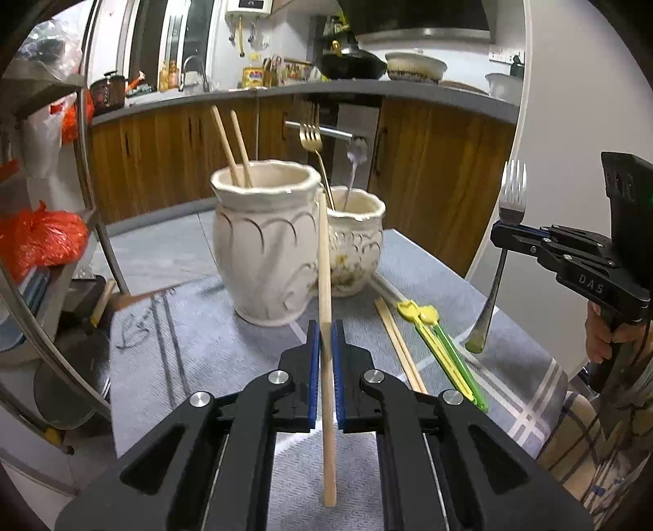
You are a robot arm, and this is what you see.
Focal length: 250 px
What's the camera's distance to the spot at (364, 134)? Along the camera's viewing axis, the spot at (364, 134) is 69 centimetres out.
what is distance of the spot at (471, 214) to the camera In camera coordinates, the spot at (471, 214) has a depth of 48 centimetres.
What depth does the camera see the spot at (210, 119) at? The estimated depth of the spot at (210, 119) from the camera is 120 centimetres.
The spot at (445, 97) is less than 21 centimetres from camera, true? nope
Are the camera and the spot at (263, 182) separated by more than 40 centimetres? nope
